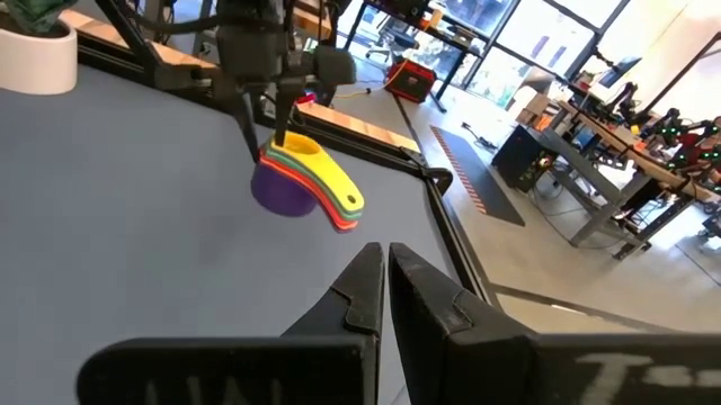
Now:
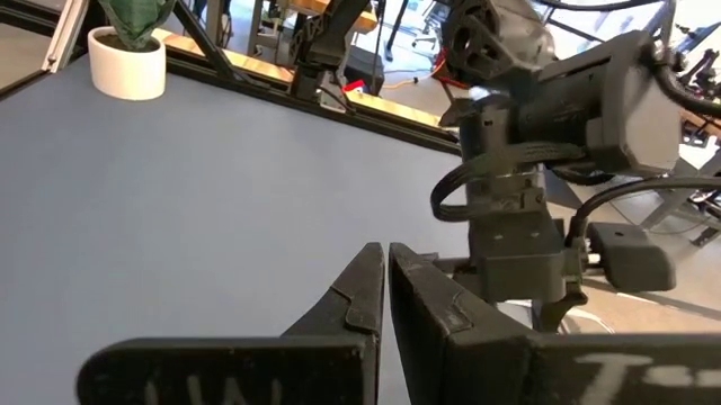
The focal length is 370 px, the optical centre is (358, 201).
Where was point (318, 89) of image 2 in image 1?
[262, 95]
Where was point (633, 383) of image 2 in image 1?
on the gripper
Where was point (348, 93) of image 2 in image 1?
[298, 104]
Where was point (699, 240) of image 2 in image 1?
[619, 254]
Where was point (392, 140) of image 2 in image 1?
[340, 154]
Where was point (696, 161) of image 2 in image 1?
[618, 182]
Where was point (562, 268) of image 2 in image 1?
hidden
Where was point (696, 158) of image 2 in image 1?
[618, 179]
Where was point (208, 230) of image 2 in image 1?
[114, 258]
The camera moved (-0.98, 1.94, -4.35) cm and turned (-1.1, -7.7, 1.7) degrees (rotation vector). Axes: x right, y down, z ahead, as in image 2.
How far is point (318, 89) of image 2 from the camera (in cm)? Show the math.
Match in image 1: (262, 95)
Lens distortion: small
Without the rotation = (262, 95) rotated by (1.1, 7.7, -1.7) degrees = (310, 92)
Parallax in x = 310 − 318 = -8 px, too small to triangulate
Estimated depth ≈ 70.1 cm
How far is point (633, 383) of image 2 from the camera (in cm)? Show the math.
Match in image 1: it moves with the camera, so can't triangulate
Estimated depth ≈ 3.6 cm
